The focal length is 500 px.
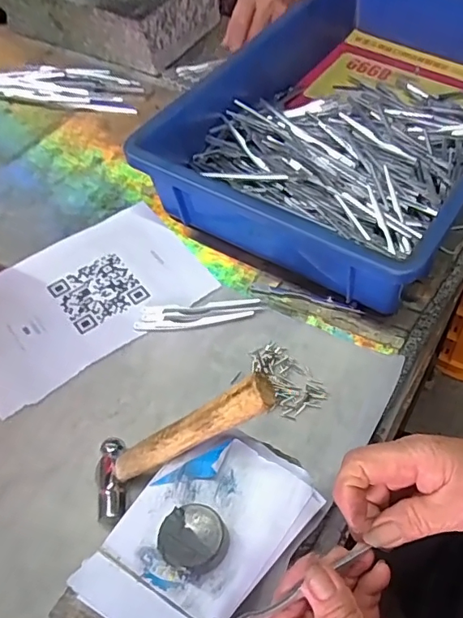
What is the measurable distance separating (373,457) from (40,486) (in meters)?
0.258

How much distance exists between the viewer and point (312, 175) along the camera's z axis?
1.653 feet

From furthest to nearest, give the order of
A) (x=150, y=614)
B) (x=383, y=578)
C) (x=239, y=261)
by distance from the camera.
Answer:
(x=239, y=261) → (x=150, y=614) → (x=383, y=578)

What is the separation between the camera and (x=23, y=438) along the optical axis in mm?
410

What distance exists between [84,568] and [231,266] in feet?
0.953

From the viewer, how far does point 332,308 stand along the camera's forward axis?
0.451 m

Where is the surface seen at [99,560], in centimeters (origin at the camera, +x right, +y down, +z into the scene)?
(-7.9, 15.6, 30.4)

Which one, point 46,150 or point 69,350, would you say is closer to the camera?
point 69,350

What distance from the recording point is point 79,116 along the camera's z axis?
2.147 ft

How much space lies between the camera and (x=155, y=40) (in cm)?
68.1

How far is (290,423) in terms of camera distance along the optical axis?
385mm

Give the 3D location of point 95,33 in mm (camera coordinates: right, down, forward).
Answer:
(-144, -304, 696)

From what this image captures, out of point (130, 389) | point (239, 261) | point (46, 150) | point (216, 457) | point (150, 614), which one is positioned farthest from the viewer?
point (46, 150)

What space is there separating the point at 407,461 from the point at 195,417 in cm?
13.8

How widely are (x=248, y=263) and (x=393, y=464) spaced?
0.286 metres

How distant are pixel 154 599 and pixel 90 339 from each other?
0.236 meters

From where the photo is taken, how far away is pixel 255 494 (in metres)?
0.312

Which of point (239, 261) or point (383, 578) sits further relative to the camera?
point (239, 261)

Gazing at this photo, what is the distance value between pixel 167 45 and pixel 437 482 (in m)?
0.628

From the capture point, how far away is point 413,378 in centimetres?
40.3

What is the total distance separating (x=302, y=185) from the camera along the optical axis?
496mm

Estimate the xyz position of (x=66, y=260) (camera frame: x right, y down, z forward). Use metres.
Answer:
(-0.144, -0.036, 0.518)

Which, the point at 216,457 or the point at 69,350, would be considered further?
the point at 69,350
